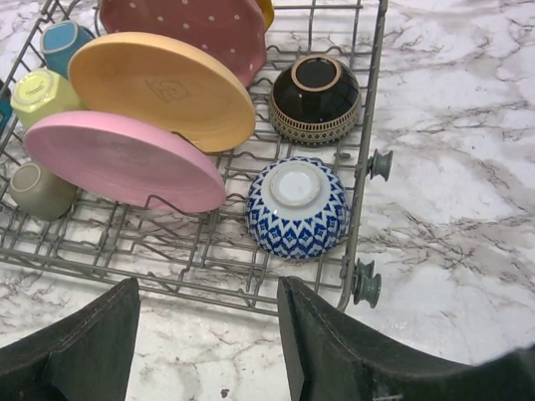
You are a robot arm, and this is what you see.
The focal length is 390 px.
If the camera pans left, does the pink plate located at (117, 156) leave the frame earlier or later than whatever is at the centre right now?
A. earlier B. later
B
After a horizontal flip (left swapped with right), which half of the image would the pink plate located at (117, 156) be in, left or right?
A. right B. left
A
